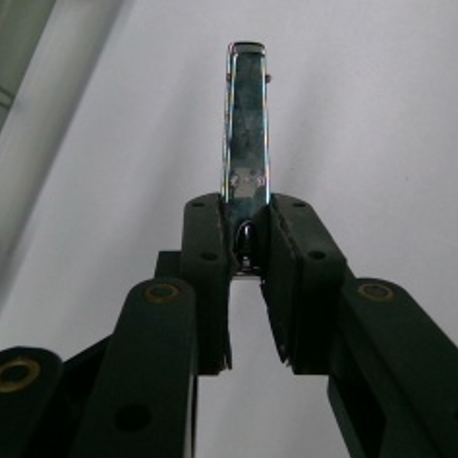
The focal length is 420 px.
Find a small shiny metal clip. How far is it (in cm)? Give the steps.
Pixel: (244, 178)
Edges: (245, 43), (245, 273)
Size in pixels = 273 - 43 = 230 px
Physical size ≈ 5.0 cm
Distance = focal length * physical size / size in pixels = 420 * 5.0 / 230 = 9.1 cm
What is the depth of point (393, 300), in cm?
7.0
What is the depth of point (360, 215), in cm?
15.3
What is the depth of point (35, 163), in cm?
14.6
